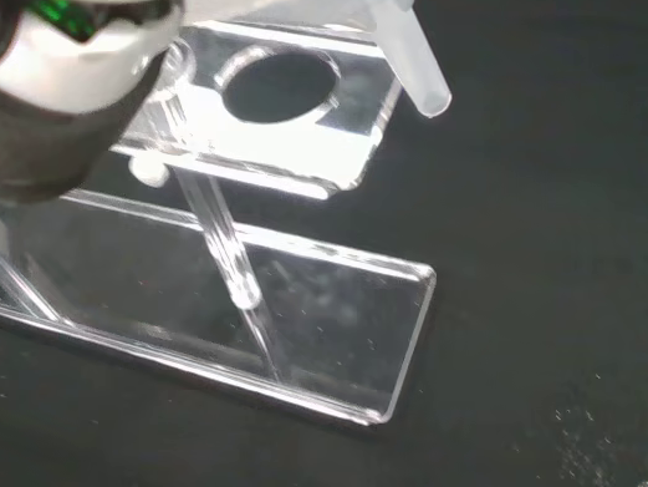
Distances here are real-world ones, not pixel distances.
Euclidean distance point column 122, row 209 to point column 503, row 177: 0.246 m
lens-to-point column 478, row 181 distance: 0.471 m
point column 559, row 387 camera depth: 0.386 m
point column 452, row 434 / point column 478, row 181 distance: 0.164 m
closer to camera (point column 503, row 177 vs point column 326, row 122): point column 326, row 122
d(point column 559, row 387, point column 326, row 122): 0.202 m
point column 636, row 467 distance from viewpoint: 0.358 m
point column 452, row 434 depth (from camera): 0.379 m
